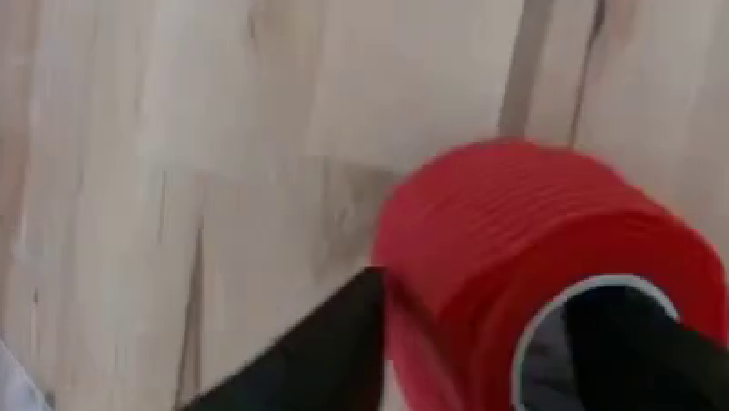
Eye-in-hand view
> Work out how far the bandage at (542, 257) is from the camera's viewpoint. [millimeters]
85 millimeters
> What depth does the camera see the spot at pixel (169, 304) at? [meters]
0.164 meters
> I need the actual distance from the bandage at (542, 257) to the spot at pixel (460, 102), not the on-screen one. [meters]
0.066 meters
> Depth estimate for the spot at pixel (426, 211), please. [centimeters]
11.6 centimeters
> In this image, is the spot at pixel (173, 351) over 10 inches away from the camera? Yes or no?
no
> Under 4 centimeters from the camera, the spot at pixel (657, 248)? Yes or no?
no
